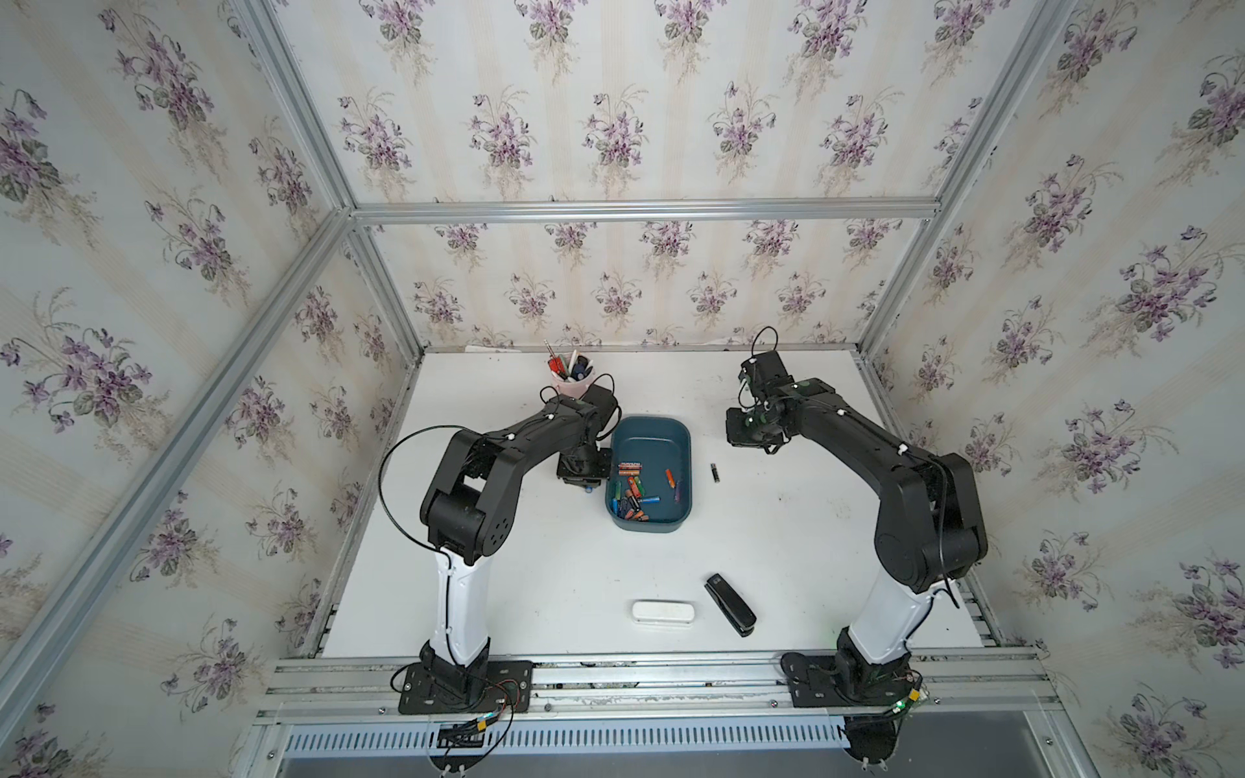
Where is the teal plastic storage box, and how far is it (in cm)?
(666, 473), 98.7 cm
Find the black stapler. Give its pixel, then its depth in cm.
(730, 605), 79.3 cm
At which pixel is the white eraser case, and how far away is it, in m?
(666, 612), 0.790 m
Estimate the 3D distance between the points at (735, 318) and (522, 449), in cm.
80.9
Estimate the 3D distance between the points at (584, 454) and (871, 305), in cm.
84.4
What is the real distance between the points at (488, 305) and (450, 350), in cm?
17.7
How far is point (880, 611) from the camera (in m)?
0.592
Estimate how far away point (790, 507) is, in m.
0.957
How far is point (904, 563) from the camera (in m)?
0.500
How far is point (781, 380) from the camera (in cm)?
75.0
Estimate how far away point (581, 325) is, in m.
1.222
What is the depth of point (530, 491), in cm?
97.4
